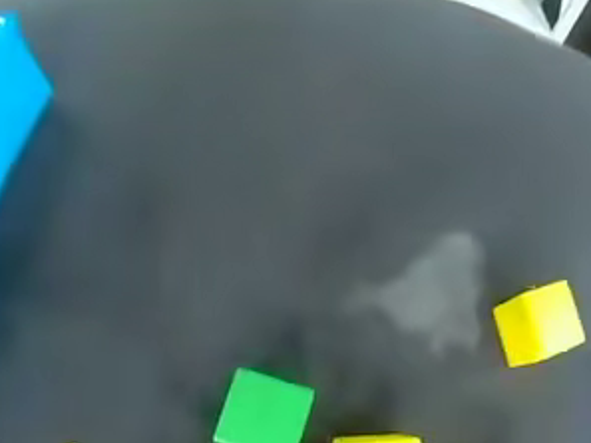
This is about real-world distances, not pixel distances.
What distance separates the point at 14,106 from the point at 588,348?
338 mm

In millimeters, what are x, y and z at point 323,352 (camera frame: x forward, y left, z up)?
(170, -12, -54)

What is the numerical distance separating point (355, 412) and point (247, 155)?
13.2 centimetres

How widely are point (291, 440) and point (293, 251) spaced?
85 millimetres

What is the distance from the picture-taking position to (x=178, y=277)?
182mm

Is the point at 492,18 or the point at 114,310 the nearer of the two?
the point at 114,310

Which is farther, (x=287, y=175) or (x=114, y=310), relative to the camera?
(x=287, y=175)

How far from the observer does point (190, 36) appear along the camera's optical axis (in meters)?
0.253

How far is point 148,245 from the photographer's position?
0.189 meters

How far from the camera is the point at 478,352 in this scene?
17.1cm

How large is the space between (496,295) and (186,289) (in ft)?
0.475

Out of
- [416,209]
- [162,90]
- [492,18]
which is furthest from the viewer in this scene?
[492,18]

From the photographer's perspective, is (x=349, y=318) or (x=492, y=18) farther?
(x=492, y=18)

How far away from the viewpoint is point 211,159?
209 millimetres

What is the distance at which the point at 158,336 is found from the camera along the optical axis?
17.0 centimetres

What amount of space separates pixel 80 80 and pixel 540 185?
283mm

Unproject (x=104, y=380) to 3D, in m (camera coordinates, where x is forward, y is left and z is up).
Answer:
(0.161, 0.084, -0.067)

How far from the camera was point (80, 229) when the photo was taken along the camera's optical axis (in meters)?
0.191

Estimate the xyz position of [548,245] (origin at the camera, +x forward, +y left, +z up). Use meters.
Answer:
(0.195, -0.134, -0.006)

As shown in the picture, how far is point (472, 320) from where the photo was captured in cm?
17.7

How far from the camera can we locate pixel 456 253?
0.191 meters

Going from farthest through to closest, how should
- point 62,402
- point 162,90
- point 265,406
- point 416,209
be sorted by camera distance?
point 162,90 → point 416,209 → point 62,402 → point 265,406

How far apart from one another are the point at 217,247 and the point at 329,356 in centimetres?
7.0
